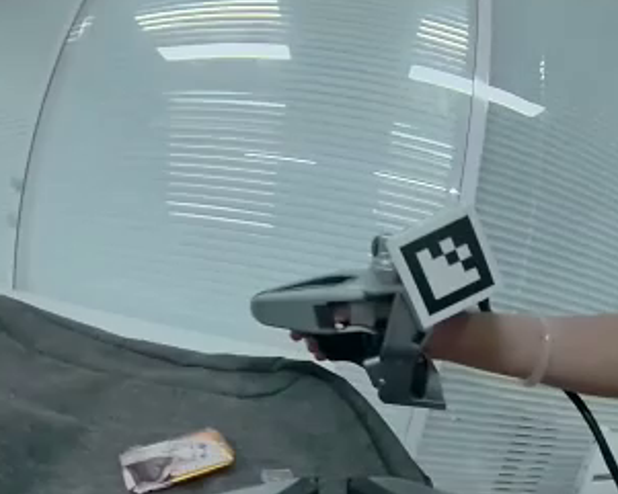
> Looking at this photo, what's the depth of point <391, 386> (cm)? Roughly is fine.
About 22 centimeters from the camera.
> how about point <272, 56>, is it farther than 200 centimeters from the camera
No
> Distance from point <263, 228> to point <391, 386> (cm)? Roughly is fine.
That's roughly 49 centimeters.
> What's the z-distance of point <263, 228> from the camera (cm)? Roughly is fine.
The depth is 66 centimeters.
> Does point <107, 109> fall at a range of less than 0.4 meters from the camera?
No
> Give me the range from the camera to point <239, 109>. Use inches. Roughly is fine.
The camera is 27 inches from point <239, 109>.
